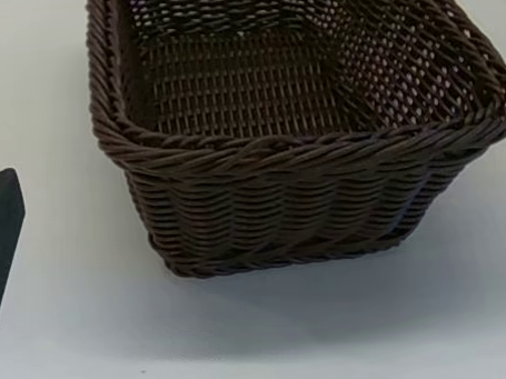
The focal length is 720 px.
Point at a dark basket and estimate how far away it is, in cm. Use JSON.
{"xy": [284, 59], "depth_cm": 51.2}
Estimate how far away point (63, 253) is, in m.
0.378
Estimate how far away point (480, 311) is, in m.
0.342
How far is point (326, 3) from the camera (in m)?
0.509
